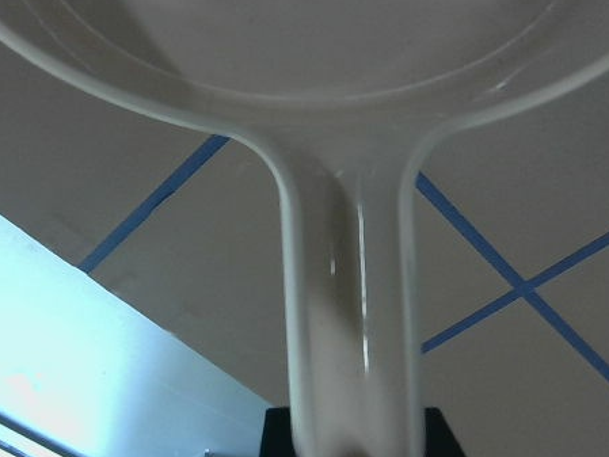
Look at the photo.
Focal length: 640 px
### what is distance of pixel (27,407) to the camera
approx. 204.7 centimeters

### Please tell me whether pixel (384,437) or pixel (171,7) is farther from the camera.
pixel (171,7)

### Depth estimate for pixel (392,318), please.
approx. 13.7 centimeters

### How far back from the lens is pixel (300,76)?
approx. 20.8 centimeters

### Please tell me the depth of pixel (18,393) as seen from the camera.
approx. 201.1 centimeters

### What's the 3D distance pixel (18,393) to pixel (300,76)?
approx. 209.3 centimeters

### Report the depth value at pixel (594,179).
approx. 42.5 centimeters

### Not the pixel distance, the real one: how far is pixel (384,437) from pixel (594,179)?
approx. 35.2 centimeters

